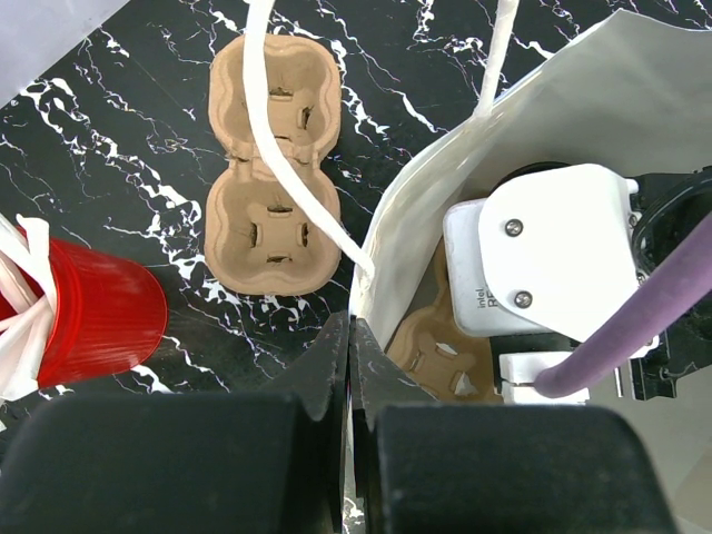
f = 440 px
What's the depth of the spot at (686, 151) in this frame? Reply in plain English. Answer: The picture puts the spot at (686, 151) at a depth of 21.0 cm.
Range to the spot at (200, 318)? Reply in plain English. Answer: Measured from the camera, the spot at (200, 318) is 39.8 cm away.
So how far away from us is the spot at (140, 62) in this picture? Reply in plain English. Answer: The camera is separated from the spot at (140, 62) by 42.5 cm.
Give me the depth of the spot at (416, 59). Reply in plain English. Answer: From where the picture was taken, the spot at (416, 59) is about 43.5 cm away.
